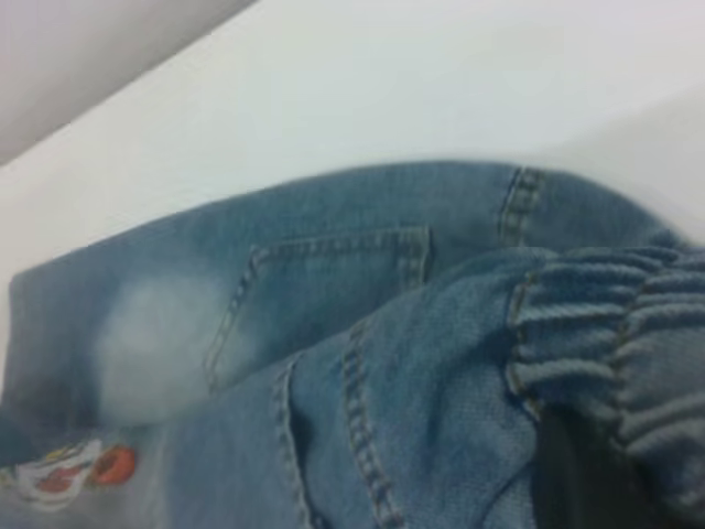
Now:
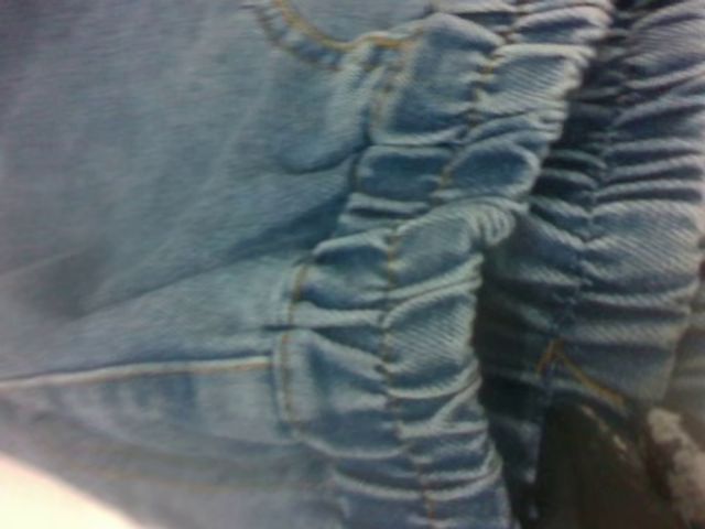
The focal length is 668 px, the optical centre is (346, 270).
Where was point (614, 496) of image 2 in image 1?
on the gripper
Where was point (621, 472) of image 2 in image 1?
on the gripper
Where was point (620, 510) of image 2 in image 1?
on the gripper
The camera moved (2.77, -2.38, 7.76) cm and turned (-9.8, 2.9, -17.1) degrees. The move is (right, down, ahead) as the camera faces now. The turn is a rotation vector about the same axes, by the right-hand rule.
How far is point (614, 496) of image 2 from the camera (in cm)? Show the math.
In image 1: it moves with the camera, so can't triangulate
Depth by eye ≈ 9.3 cm
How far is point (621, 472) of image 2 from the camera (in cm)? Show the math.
In image 1: it moves with the camera, so can't triangulate
Depth by eye ≈ 10.0 cm
